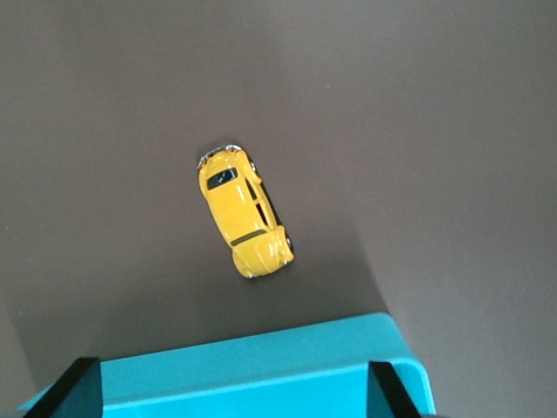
**Question:** In the image, does the turquoise bin at <256, 409> appear up or down from the yellow beetle car?
**Answer:** down

**Question:** Picture the gripper moving 50 cm forward the way it points: would its fingertips end up short of the turquoise bin at <256, 409>? Answer yes or no.
**Answer:** No

**Question:** Which way — left or right — should the gripper slide to avoid the yellow beetle car?
**Answer:** right

